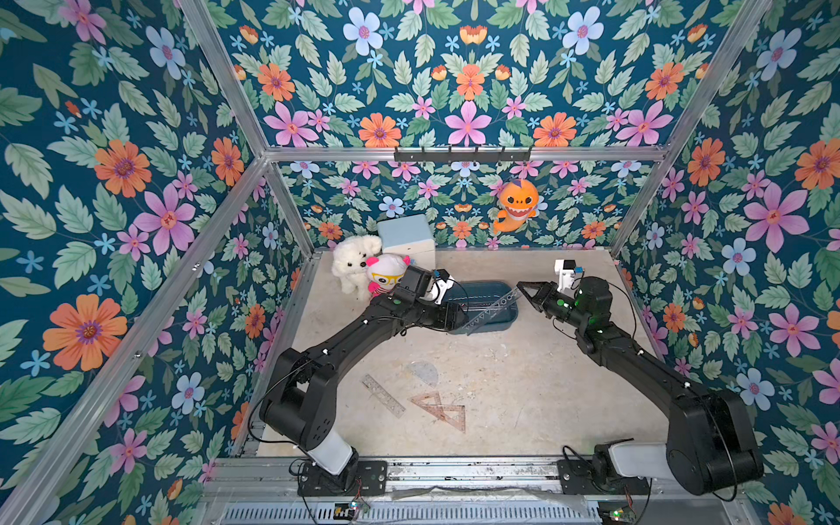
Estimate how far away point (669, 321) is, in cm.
98.3
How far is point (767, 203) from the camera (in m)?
0.682
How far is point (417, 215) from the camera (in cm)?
112.8
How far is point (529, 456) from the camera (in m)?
0.808
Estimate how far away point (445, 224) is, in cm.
118.3
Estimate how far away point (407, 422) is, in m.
0.838
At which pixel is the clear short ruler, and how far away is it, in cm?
(396, 407), 86.0 cm
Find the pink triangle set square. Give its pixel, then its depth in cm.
(431, 401), 87.1 cm
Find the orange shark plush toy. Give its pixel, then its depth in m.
(519, 198), 0.985 m
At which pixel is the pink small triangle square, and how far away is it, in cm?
(455, 414), 84.8 cm
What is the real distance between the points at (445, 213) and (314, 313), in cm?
56.0
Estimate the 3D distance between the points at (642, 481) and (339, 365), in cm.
75.2
